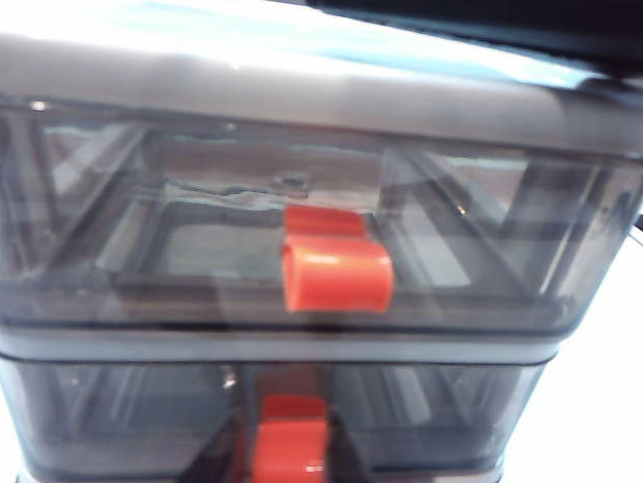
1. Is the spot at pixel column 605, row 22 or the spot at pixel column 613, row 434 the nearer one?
The spot at pixel column 605, row 22
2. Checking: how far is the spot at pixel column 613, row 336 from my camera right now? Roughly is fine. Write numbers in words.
Twenty-nine centimetres
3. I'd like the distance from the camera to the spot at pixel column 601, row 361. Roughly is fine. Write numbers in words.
Twenty-seven centimetres
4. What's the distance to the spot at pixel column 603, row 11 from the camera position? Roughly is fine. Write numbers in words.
Seven centimetres
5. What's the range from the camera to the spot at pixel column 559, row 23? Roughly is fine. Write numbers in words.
Seven centimetres
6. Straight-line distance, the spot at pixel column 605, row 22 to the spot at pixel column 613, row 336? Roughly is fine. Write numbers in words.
Twenty-eight centimetres
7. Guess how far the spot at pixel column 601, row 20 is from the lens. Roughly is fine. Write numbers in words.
Seven centimetres
